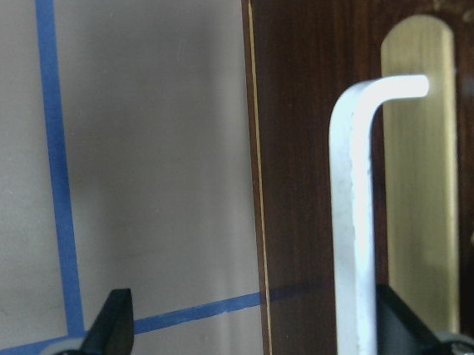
> Quick one: in the hand's frame, is the pale metal handle at (356, 222) up or down from the tool line, and how far? Roughly is fine. Write numbers in words.
four centimetres up
> Quick one: fingertip distance to the brass plate at (420, 163)? Roughly is fine. Write numbers in words.
eight centimetres
> Is the pale metal handle at (356, 222) left or right of the robot hand?
right
